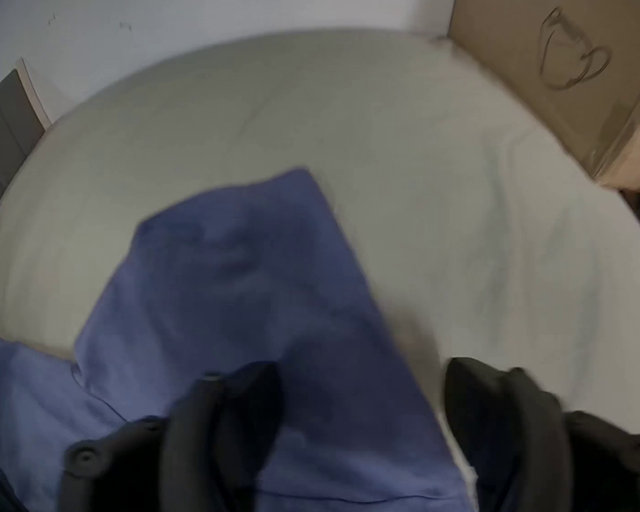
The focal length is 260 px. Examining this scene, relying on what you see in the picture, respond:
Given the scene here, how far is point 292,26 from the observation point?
1.506ft

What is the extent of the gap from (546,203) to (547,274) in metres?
0.071

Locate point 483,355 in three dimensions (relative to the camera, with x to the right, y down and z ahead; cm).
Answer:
(7.8, 5.0, 10.2)

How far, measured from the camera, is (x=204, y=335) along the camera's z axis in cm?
11.9

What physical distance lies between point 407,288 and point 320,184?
0.087 meters

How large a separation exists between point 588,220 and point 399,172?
17.8 centimetres

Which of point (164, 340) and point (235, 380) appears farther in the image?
point (164, 340)

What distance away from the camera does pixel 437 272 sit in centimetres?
12.7

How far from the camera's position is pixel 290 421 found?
0.099m

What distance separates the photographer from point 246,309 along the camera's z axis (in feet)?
0.408

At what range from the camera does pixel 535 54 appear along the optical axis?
0.650 ft

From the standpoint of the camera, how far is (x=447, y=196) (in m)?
0.153

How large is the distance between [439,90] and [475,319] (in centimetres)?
26.7

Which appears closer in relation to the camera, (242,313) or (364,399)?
(364,399)

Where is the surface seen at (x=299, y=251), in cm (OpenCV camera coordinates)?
(-1.1, -0.2, 13.4)

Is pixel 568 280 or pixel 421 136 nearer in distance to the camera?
pixel 568 280

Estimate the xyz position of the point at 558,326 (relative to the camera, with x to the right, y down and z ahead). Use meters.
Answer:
(0.135, 0.044, 0.101)

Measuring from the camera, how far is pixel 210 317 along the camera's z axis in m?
0.123

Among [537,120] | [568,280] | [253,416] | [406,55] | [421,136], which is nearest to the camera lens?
[253,416]

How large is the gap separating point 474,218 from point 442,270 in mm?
49

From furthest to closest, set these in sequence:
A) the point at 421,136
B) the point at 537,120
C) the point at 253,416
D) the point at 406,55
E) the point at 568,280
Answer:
the point at 406,55, the point at 537,120, the point at 421,136, the point at 568,280, the point at 253,416

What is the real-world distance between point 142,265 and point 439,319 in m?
0.174

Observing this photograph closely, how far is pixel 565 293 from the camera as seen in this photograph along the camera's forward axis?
0.360ft
